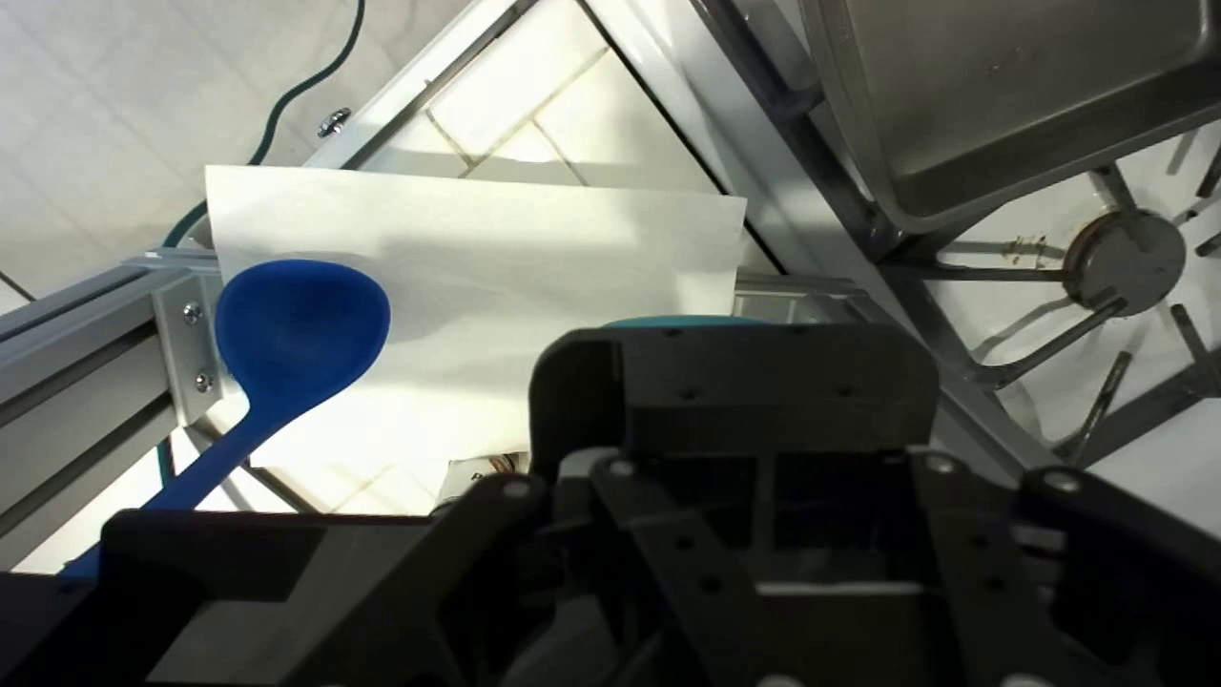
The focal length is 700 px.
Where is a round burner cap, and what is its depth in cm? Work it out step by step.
Location: (1126, 259)
Edges: (1076, 238), (1172, 286)
Size in pixels = √((1172 − 1076)² + (286 − 238)²) = 107 px
Physical size ≈ 6.7 cm
Depth = focal length × physical size / size in pixels = 700 × 6.7 / 107 = 43.8 cm
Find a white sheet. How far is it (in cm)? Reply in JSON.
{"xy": [510, 263], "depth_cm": 38.9}
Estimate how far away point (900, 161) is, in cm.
40.0
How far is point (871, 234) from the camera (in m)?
0.44
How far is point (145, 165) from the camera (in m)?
1.36
